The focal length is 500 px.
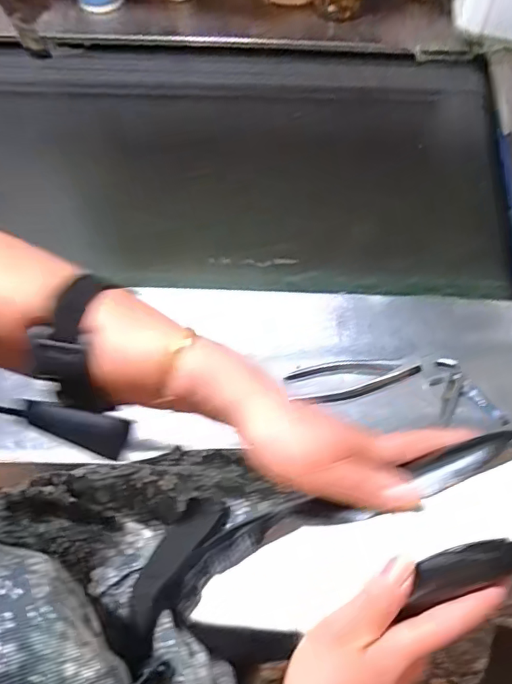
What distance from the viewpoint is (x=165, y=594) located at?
0.318 m

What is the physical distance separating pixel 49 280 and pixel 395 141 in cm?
67.3

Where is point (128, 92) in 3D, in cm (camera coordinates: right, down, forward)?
(-18.6, -35.6, 93.3)

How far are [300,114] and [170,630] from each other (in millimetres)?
787

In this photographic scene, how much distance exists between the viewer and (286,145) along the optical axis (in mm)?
871

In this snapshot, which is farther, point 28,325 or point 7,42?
point 7,42

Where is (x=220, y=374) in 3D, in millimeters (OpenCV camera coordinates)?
(-19, 24, 300)

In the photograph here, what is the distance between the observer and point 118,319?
1.023ft

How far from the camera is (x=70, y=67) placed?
966 millimetres

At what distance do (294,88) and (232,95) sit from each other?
9.7cm

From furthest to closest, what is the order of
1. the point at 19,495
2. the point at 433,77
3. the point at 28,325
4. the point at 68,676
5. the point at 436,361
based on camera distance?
the point at 433,77, the point at 436,361, the point at 19,495, the point at 28,325, the point at 68,676

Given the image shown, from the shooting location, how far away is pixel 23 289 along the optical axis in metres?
0.316

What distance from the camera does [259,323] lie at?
62.9cm

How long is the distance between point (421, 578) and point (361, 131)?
2.447 ft

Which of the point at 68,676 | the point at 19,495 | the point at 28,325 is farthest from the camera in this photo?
the point at 19,495

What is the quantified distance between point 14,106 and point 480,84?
2.428 ft

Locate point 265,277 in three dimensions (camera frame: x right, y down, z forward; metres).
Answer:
(0.017, -0.069, 0.699)

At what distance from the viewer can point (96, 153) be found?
0.885 metres

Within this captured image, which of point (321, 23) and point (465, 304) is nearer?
point (465, 304)

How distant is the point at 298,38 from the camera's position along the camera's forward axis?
952 millimetres

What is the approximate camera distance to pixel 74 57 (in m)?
0.979

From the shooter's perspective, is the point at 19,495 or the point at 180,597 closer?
the point at 180,597

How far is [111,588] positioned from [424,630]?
214 mm
